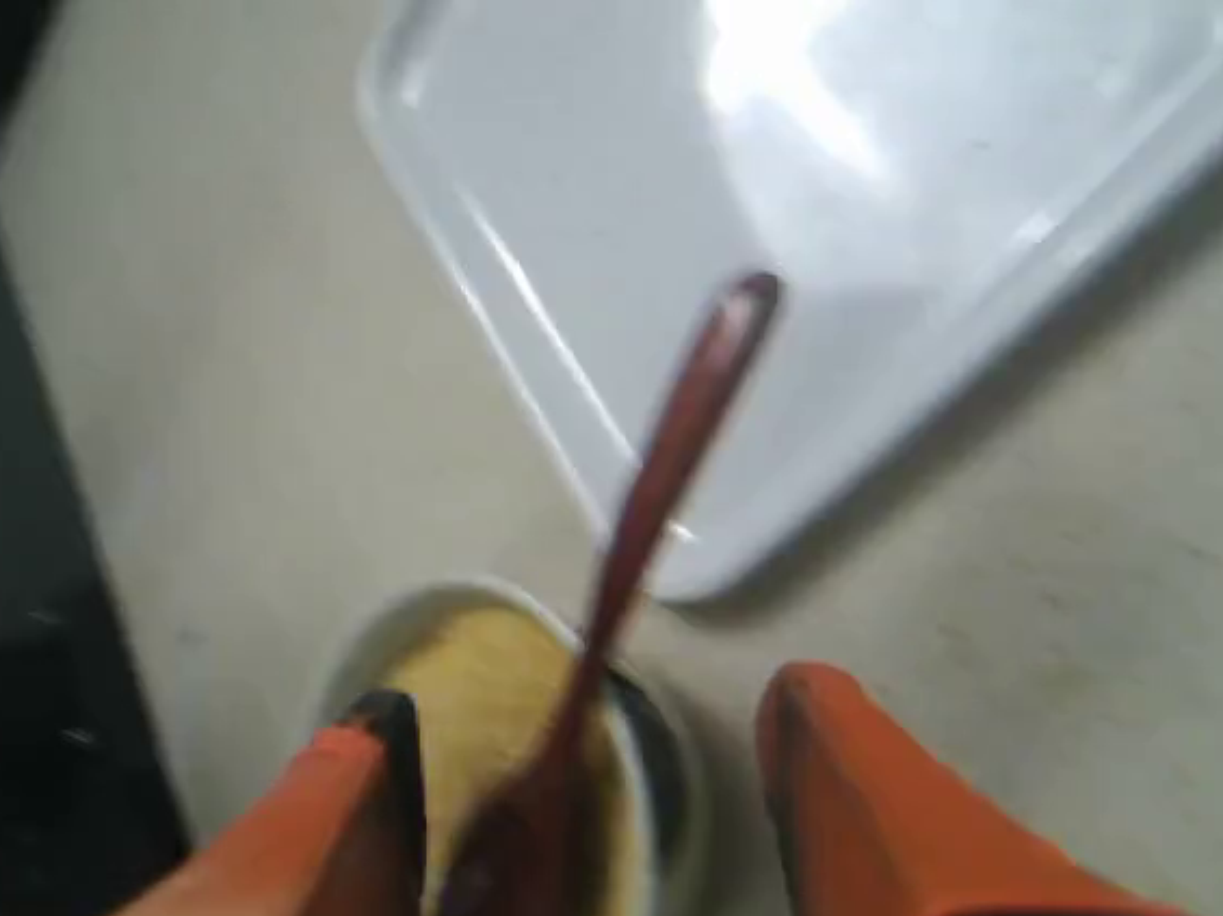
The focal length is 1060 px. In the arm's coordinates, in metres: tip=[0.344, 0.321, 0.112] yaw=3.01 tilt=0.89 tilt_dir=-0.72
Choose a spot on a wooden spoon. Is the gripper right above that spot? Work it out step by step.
Wooden spoon: at (520, 878)
Going straight down, the gripper lands at: (1042, 698)
Error right in the image: about -0.071 m
Error up in the image: about -0.036 m
Image right, in the arm's axes = (cos(yaw), sin(yaw)) = (cos(3.01), sin(3.01)) = (-0.991, 0.131)
Image up, in the arm's axes = (-sin(yaw), cos(yaw)) = (-0.131, -0.991)
Move = error right * image right + error up * image up = -0.071 * (-0.991, 0.131) + (-0.036) * (-0.131, -0.991) = (0.075, 0.026) m
New position = tip + move = (0.344, 0.321) + (0.075, 0.026) = (0.419, 0.347) m
Length of the move = sqrt(0.075^2 + 0.026^2) = 0.079 m
Lined up (within 0.02 m)? 0.079 >= 0.02, so no
